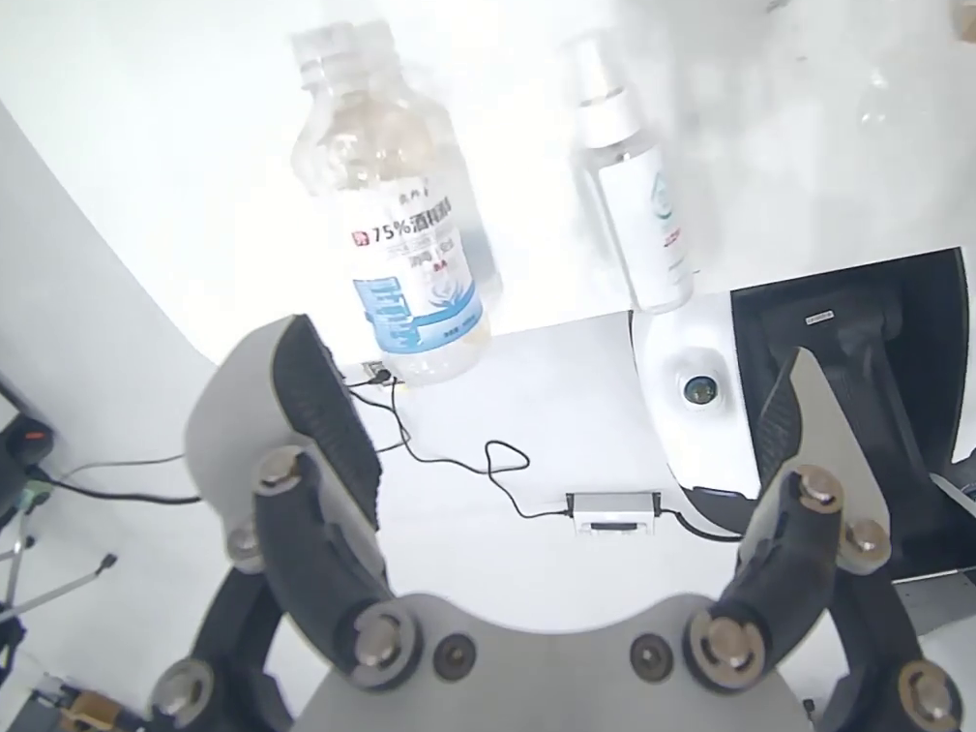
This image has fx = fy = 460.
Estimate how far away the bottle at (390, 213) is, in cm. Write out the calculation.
Real span ≈ 19.3 cm
Edges: (305, 32), (465, 370)
Span in the image = √((465 − 305)² + (370 − 32)²) = 374 px
Depth = focal length × real span / span in the image = 460 × 19.3 / 374 = 23.7 cm
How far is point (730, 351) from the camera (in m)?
0.660
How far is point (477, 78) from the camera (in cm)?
23.3
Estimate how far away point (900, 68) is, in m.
0.215
